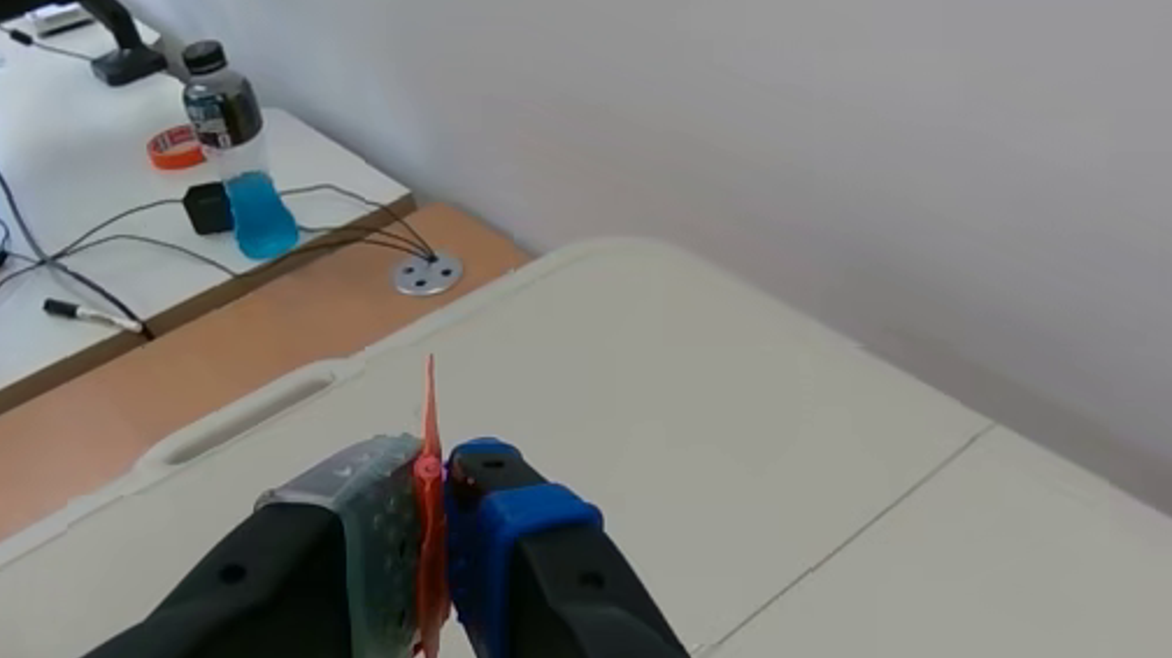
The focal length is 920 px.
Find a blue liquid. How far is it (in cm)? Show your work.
Location: (268, 235)
Edges: (239, 177), (277, 254)
Size in the image = √((277 − 239)² + (254 − 177)²) = 86 px
True size ≈ 9.0 cm
Distance from the camera = focal length × true size / size in the image = 920 × 9.0 / 86 = 96.3 cm
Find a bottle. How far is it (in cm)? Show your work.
Location: (222, 103)
Edges: (201, 42), (272, 256)
Size in the image = √((272 − 201)² + (256 − 42)²) = 225 px
True size ≈ 22.7 cm
Distance from the camera = focal length × true size / size in the image = 920 × 22.7 / 225 = 92.8 cm
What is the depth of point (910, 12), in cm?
50.4
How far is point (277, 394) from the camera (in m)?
0.52
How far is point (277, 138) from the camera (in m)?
1.22
